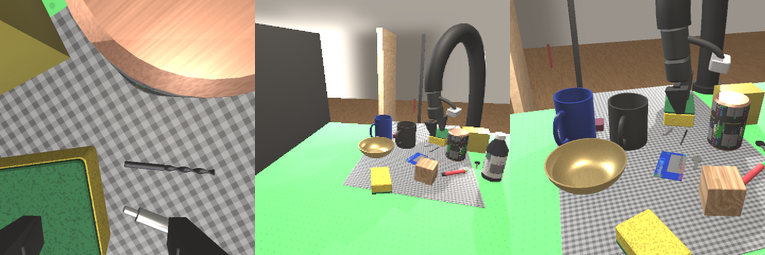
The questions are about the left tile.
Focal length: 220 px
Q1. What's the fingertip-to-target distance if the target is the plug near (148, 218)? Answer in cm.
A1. The gap is 6.0 cm.

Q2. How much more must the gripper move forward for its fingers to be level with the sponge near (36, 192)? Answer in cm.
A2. 2.4 cm in the pointing direction.

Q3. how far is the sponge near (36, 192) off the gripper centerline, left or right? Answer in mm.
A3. Maybe 42 mm to the left.

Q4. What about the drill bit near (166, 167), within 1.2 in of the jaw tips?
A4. no

